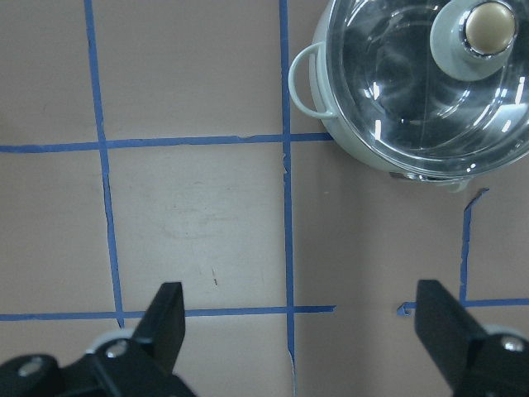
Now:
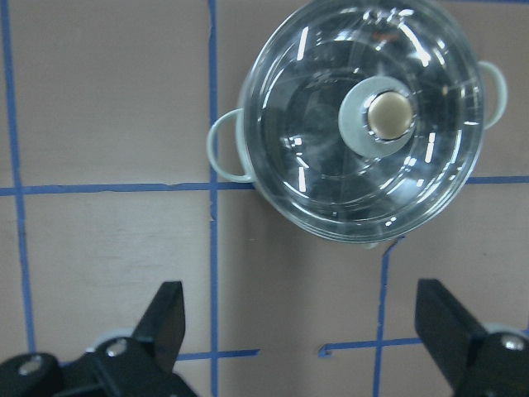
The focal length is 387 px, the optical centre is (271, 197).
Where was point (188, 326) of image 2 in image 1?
[263, 280]
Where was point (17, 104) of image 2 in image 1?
[102, 62]
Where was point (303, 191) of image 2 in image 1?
[383, 134]
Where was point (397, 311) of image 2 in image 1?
[481, 269]
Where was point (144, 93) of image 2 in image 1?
[218, 45]
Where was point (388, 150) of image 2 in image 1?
[484, 71]
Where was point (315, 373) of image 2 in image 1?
[391, 333]
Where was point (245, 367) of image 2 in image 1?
[319, 324]
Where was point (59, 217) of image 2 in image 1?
[141, 171]
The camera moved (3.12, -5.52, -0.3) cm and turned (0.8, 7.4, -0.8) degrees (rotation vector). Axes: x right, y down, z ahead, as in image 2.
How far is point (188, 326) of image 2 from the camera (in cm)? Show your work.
Same point in image 1: (263, 280)
Lens distortion: small
Without the rotation = (263, 280) rotated by (-0.8, -7.4, 0.8) degrees = (211, 286)
Disparity in y = 286 − 326 = -40 px
Pixels from centre = 286 − 197 = 89 px
Depth = (focal length × move down − pixels from centre × move ahead) / disparity = (387 × (-5.52) − 89 × (-0.3)) / (-40) = (-2136.24 − (-26.7)) / (-40) = -2109.54 / (-40) = 52.7 cm
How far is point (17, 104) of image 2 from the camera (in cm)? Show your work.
Same point in image 1: (102, 62)
Lens distortion: small
Without the rotation = (102, 62) rotated by (-0.8, -7.4, 0.8) degrees = (42, 56)
Disparity in y = 56 − 104 = -48 px
Pixels from centre = 56 − 197 = -141 px
Depth = (focal length × move down − pixels from centre × move ahead) / disparity = (387 × (-5.52) − (-141) × (-0.3)) / (-48) = (-2136.24 − 42.3) / (-48) = -2178.54 / (-48) = 45.4 cm
